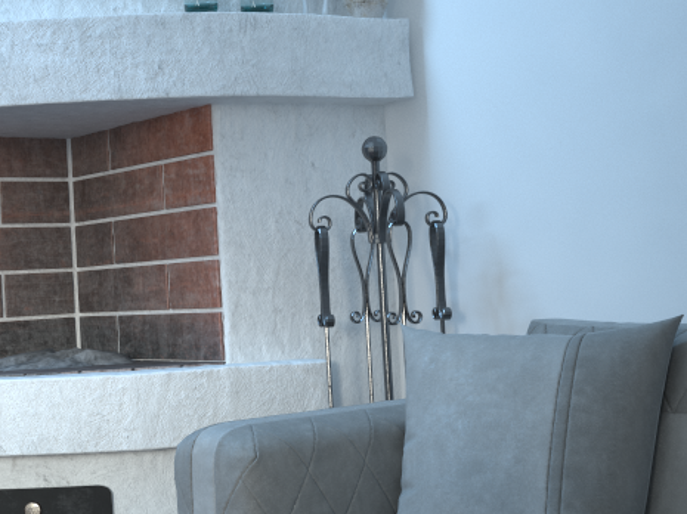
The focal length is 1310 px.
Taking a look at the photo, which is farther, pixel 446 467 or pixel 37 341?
pixel 37 341

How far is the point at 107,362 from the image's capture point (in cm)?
374

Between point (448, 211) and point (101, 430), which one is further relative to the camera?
point (448, 211)

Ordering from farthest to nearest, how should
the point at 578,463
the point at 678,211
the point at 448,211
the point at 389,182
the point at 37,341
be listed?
the point at 37,341, the point at 448,211, the point at 389,182, the point at 678,211, the point at 578,463

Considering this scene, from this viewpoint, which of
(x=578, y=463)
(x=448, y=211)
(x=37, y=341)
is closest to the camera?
(x=578, y=463)

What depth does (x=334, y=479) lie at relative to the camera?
2.39 meters

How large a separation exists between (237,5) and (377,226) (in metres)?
0.77

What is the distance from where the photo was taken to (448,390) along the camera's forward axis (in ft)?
7.82

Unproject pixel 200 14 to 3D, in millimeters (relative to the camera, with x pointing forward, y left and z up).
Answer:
(3445, 380, 645)

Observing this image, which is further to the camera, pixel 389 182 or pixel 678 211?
pixel 389 182

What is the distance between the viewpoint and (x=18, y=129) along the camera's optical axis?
3.84 meters

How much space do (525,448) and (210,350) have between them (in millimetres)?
1508

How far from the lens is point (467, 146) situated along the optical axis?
362 cm

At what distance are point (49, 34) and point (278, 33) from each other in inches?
24.0

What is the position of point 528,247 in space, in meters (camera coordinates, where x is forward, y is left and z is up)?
(3.47, -0.48, 0.03)

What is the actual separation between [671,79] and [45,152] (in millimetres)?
1963

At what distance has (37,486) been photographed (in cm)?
348

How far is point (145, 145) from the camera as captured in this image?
3817 millimetres

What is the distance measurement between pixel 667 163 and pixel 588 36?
394mm

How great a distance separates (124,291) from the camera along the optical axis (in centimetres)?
392

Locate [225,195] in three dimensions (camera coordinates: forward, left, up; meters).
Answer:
(3.57, 0.32, 0.17)

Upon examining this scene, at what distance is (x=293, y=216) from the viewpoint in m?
3.66

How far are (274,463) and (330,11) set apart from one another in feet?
5.96
